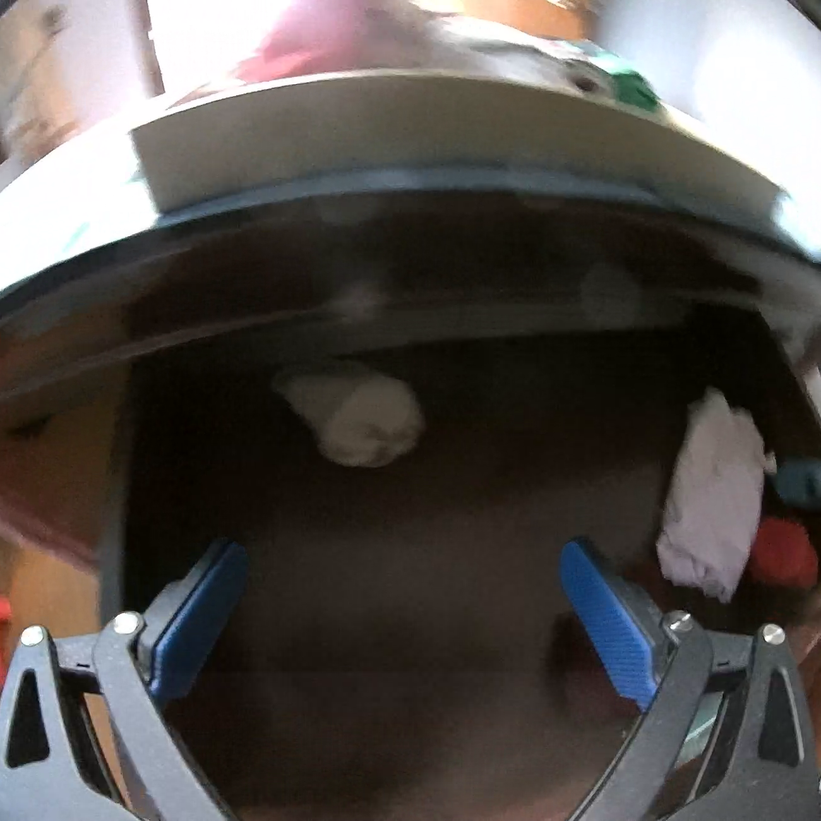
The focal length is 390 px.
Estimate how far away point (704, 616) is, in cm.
20.8
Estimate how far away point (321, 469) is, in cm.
26.4
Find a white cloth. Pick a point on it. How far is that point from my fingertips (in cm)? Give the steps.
Where the fingertips would meet: pixel (405, 529), depth ≈ 13.1 cm
White cloth: pixel (365, 417), depth ≈ 25.7 cm
Ahead = object depth - fingertip depth = 25.7 - 13.1 = 12.6 cm
Right of the fingertips ≈ -2.6 cm
Down from the fingertips ≈ -4.1 cm
Straight-line distance = sqrt(ahead^2 + right^2 + down^2) = sqrt(12.6^2 + (-2.6)^2 + (-4.1)^2) = 13.5 cm
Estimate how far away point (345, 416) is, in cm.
25.8
